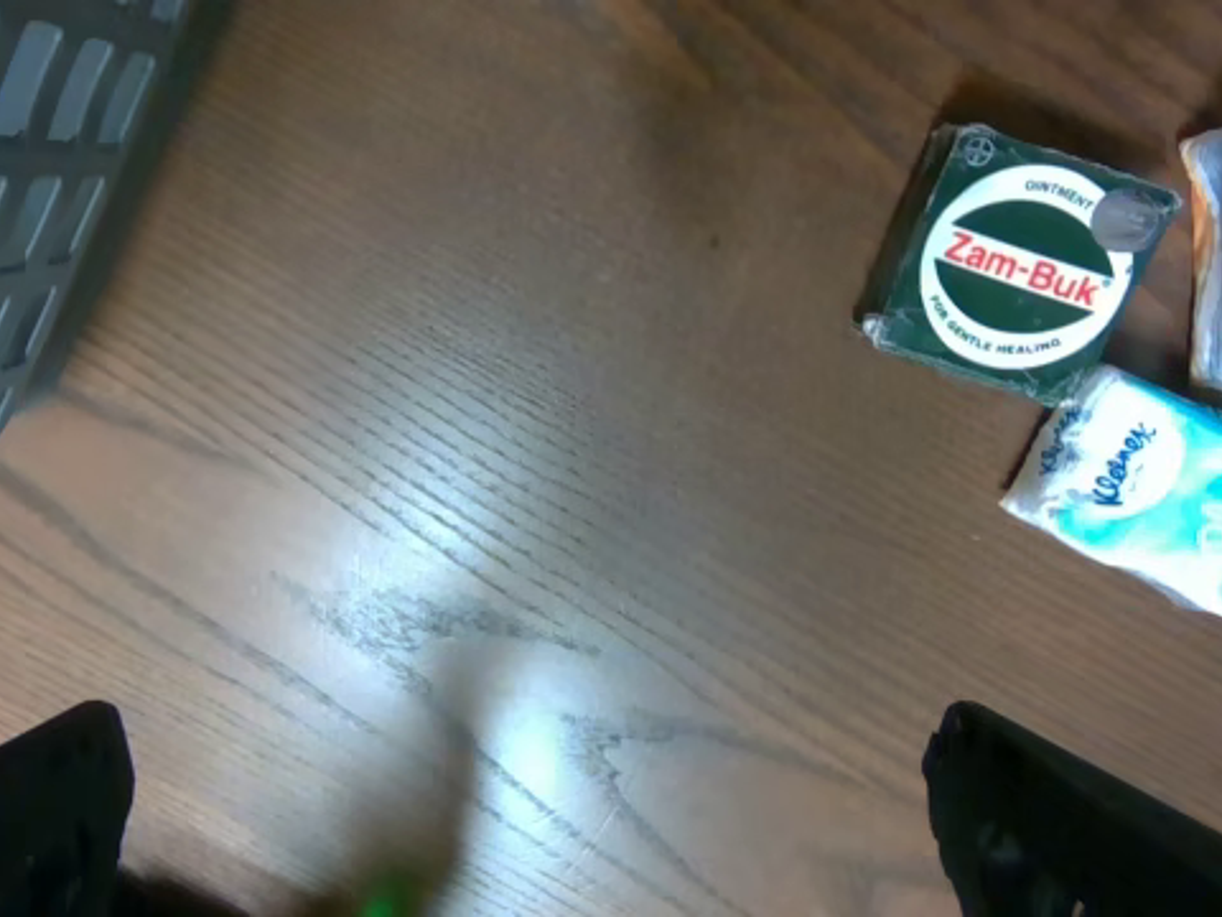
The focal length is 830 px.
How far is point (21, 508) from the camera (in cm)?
32.2
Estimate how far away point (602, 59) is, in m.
0.253
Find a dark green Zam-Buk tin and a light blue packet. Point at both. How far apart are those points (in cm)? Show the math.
Dark green Zam-Buk tin: pixel (1032, 227), depth ≈ 22.7 cm
Light blue packet: pixel (1167, 487), depth ≈ 23.4 cm
Gap in the image plane ≈ 8.4 cm
Depth gap = 23.4 - 22.7 = 0.7 cm
Distance = sqrt(gap in the image plane^2 + depth gap^2) = sqrt(8.4^2 + 0.7^2) = 8.4 cm
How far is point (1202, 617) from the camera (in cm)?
27.1
